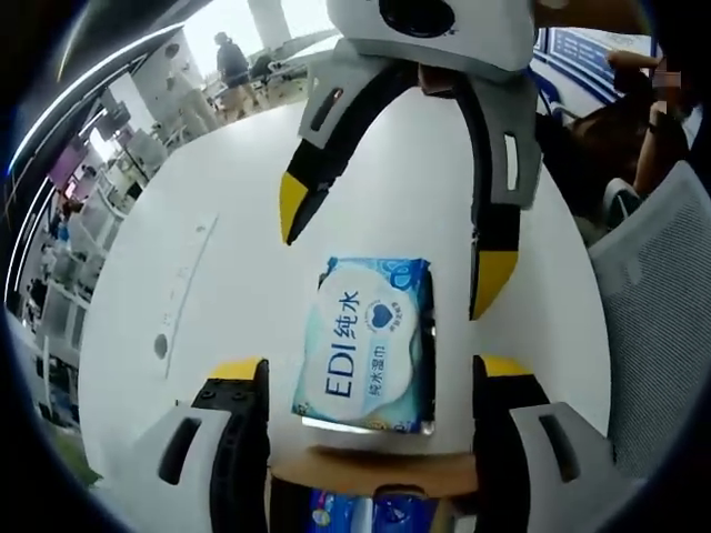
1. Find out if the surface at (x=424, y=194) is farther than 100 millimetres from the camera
Yes
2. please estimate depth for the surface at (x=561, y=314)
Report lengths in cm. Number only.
18.5
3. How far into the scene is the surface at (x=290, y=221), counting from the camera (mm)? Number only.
138
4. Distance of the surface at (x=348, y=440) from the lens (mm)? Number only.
164
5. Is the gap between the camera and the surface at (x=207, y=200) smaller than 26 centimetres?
No
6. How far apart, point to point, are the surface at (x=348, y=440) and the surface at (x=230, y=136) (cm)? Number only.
75.1
